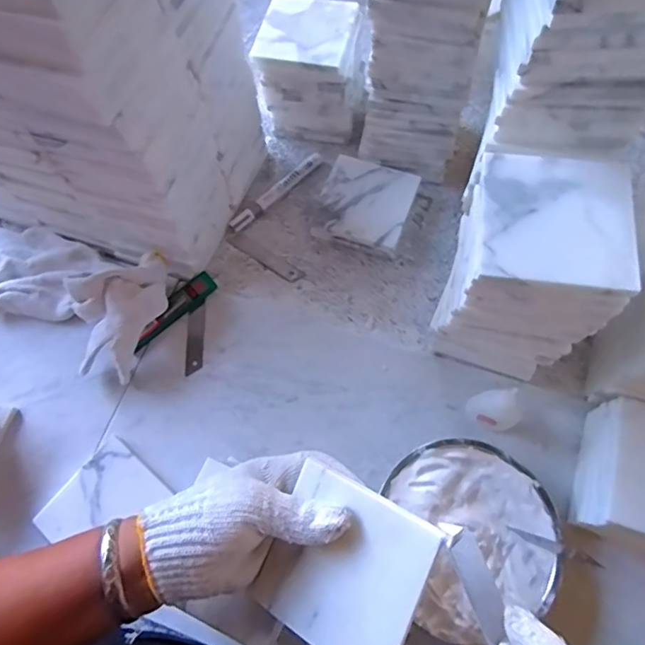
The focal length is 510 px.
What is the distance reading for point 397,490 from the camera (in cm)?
44.5

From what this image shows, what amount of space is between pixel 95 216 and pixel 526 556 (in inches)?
20.22

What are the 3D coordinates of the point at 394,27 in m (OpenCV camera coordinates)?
(0.068, -0.279, 0.470)

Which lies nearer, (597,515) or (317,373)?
(597,515)

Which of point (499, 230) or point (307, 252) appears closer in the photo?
point (499, 230)

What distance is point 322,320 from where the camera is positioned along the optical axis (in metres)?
0.561

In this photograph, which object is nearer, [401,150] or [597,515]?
[597,515]

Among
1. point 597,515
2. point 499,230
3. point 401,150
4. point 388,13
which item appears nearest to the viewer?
point 499,230

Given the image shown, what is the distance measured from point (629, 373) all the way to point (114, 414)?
0.480 meters

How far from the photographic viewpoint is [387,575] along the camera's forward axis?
31.7 centimetres

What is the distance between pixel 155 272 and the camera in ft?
1.697

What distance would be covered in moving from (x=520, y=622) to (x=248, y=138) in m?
0.528

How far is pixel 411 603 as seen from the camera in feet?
1.017

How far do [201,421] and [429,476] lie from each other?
23.0 centimetres

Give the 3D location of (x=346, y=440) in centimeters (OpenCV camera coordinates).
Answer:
(2.4, 11.5, 50.4)

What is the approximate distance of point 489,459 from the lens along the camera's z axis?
1.482 ft

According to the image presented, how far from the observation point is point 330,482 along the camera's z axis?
1.126ft

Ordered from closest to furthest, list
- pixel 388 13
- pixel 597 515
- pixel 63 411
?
pixel 597 515, pixel 388 13, pixel 63 411

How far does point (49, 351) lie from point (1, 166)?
194 millimetres

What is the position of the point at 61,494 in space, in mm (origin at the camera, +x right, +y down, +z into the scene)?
(-247, 162, 495)

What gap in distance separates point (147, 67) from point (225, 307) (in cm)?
26.1

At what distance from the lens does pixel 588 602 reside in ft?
1.447

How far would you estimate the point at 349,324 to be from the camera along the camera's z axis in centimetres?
55.6
